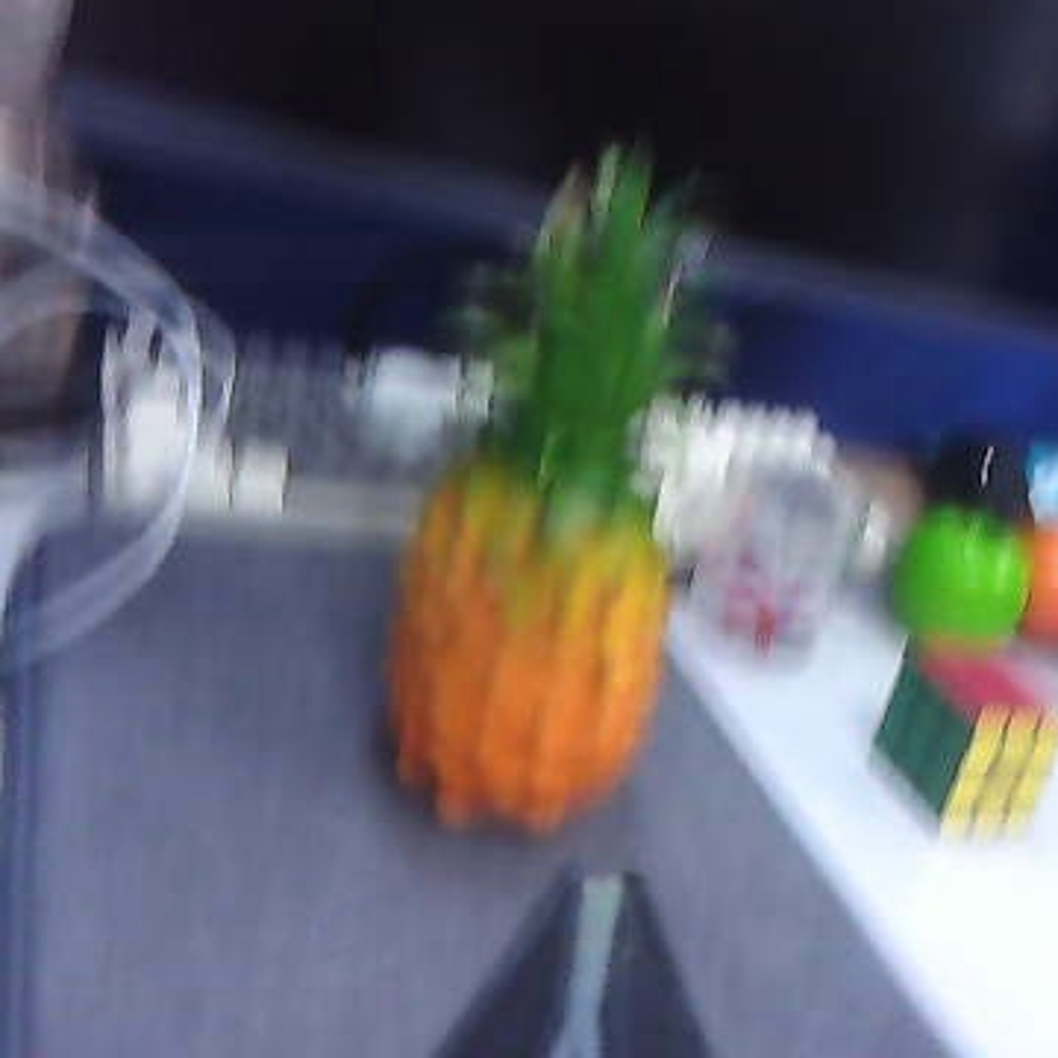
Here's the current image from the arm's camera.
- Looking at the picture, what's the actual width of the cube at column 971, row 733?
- 7.6 cm
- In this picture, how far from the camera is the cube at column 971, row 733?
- 58.3 cm
